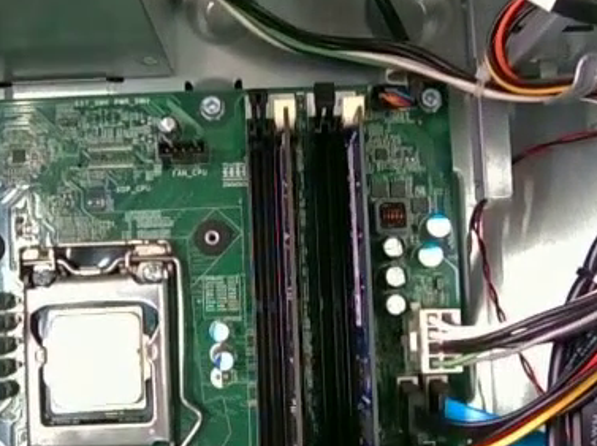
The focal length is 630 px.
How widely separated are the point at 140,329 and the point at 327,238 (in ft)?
0.217

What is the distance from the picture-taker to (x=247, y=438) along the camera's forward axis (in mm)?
197

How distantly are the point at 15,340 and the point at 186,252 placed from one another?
0.062 metres

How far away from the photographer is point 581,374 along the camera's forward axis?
0.153 metres

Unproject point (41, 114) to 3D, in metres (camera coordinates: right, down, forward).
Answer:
(-0.086, -0.036, 0.210)

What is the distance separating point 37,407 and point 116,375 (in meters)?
0.027

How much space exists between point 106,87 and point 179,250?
0.064m

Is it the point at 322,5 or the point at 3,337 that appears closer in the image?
the point at 3,337

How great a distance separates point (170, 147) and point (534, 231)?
0.425 ft

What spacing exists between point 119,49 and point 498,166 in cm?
13.0

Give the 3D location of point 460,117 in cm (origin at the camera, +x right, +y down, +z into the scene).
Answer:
(5.5, -3.6, 22.2)

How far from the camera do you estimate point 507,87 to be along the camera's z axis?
0.198m

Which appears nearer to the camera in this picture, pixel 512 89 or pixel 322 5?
pixel 512 89

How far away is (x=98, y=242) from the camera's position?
0.201 m

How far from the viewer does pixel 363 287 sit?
0.183 m

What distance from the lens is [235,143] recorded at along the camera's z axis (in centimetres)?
21.2

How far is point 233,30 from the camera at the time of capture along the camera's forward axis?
0.226 meters

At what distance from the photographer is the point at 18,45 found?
19.2 cm

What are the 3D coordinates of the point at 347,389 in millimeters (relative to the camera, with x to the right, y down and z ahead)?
(15, 52, 194)

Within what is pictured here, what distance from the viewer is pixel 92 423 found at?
19.1 cm

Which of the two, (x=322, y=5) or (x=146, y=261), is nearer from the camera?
(x=146, y=261)
